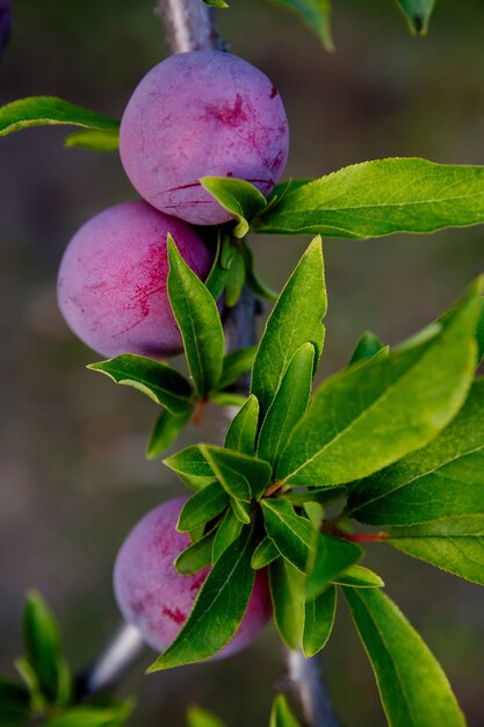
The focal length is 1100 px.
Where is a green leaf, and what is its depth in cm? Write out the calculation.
Location: (384, 405)
Opposite edges: (282, 480), (475, 324)
Span in the image = sqrt((475 - 282)^2 + (480 - 324)^2) = 248 px
True span: about 5.2 cm
Depth = focal length * true span / span in the image = 1100 * 5.2 / 248 = 23.1 cm
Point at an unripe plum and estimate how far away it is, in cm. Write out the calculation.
Location: (202, 132)
Opposite edges: (131, 181), (272, 84)
Span in the image = sqrt((272 - 131)^2 + (181 - 84)^2) = 171 px
True span: about 4.3 cm
Depth = focal length * true span / span in the image = 1100 * 4.3 / 171 = 27.7 cm
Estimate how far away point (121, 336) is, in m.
0.30
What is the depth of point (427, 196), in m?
0.28
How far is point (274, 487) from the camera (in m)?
0.28
